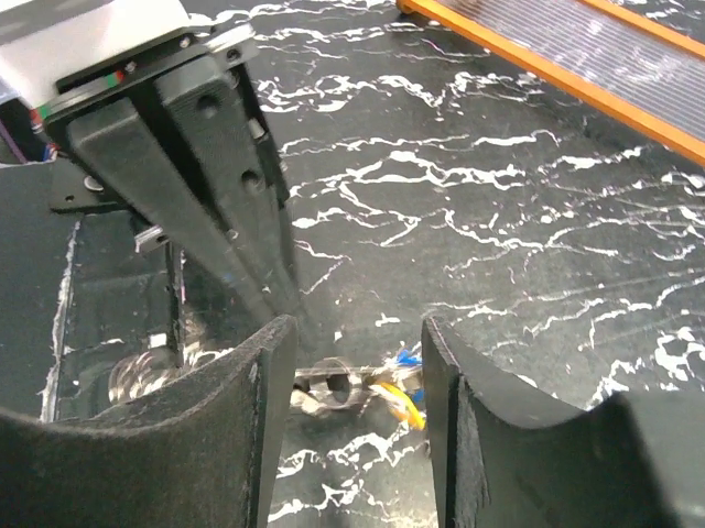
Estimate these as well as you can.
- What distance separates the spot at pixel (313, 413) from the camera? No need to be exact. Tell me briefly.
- The distance from the camera to the spot at pixel (313, 413) is 29 cm.
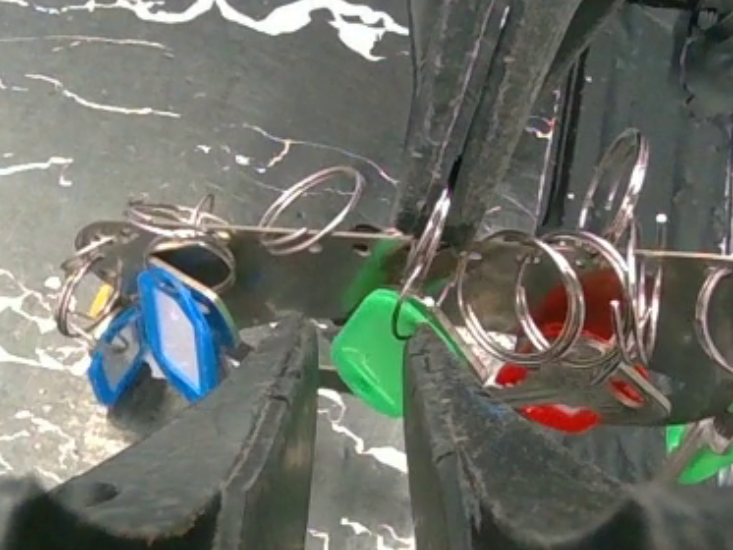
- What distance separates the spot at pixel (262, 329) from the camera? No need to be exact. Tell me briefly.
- The distance from the camera to the spot at pixel (262, 329) is 17 cm.
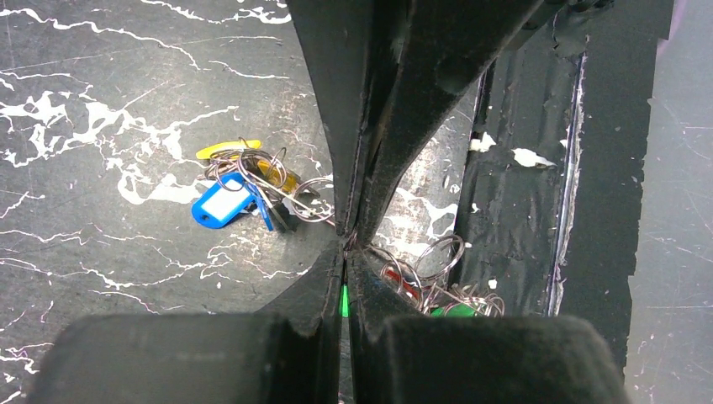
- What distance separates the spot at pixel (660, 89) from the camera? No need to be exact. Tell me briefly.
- The distance from the camera to the spot at pixel (660, 89) is 26 cm.
